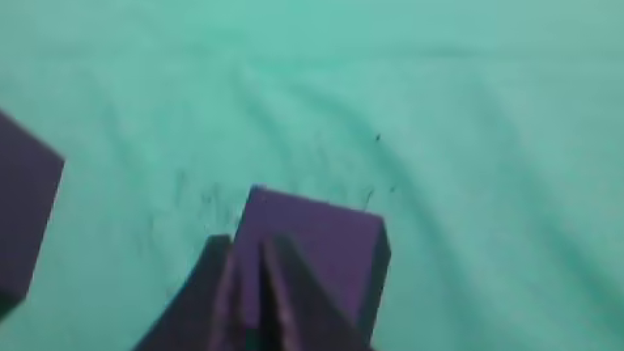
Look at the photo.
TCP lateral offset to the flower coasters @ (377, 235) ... Not in this picture.
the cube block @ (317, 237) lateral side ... Right.
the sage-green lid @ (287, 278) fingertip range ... Not in this picture.
